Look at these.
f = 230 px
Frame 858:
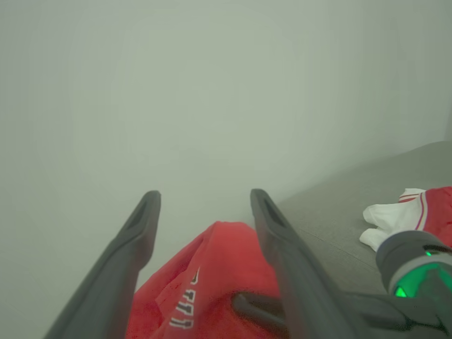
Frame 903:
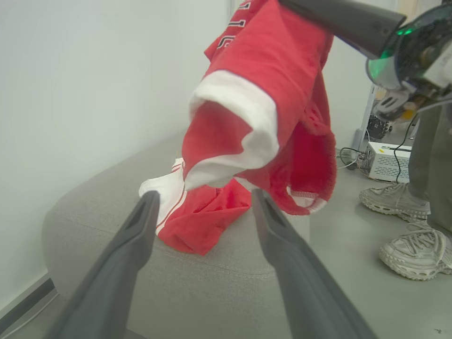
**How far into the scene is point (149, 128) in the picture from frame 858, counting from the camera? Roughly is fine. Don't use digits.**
Twenty-two inches

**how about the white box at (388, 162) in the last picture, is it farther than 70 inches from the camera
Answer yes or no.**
No

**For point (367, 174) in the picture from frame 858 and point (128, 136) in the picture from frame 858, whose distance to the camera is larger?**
Point (367, 174) in the picture from frame 858

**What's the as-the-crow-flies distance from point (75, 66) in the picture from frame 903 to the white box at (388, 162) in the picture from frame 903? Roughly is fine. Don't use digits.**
Fifty-eight inches

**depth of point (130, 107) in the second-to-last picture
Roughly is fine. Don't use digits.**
Twenty inches

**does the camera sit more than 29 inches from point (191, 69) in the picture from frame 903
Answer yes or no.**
Yes

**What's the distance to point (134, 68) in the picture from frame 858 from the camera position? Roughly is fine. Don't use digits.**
Twenty inches

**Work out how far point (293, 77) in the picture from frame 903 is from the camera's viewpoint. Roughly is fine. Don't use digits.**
Six inches

